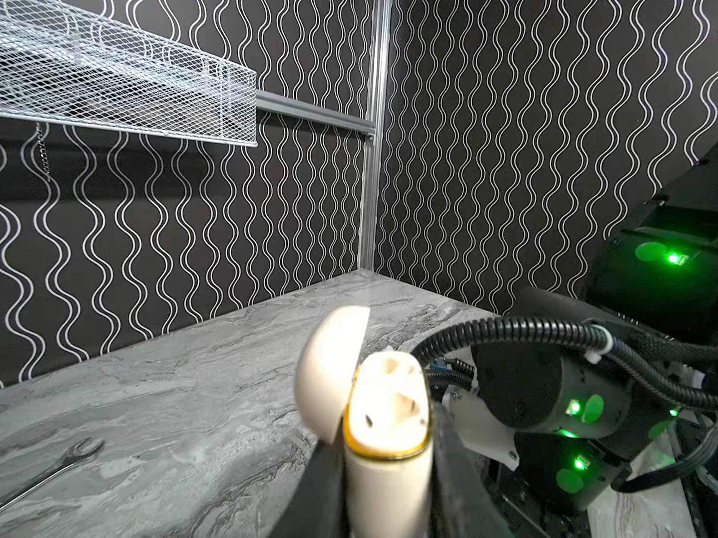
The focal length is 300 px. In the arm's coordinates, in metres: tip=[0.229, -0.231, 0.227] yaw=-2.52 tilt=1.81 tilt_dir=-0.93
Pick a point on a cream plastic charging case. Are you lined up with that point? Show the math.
Cream plastic charging case: at (385, 409)
Spot straight below the gripper: (391, 425)
Error right in the picture ≈ -0.003 m
Error up in the picture ≈ -0.018 m, ignoring height (the point only appears above the landing spot because of the viewpoint)
Picture right, in the arm's axes = (cos(yaw), sin(yaw)) = (cos(-2.52), sin(-2.52)) = (-0.813, -0.582)
Picture up, in the arm's axes = (-sin(yaw), cos(yaw)) = (0.582, -0.813)
Move = error right × picture right + error up × picture up = -0.003 × (-0.813, -0.582) + (-0.018) × (0.582, -0.813) = (-0.008, 0.016) m
Goal = tip + move = (0.229, -0.231) + (-0.008, 0.016) = (0.221, -0.215) m
Distance to move = √((-0.008)² + 0.016²) = 0.018 m
Lined up (within 0.02 m)? 0.018 < 0.02, so yes
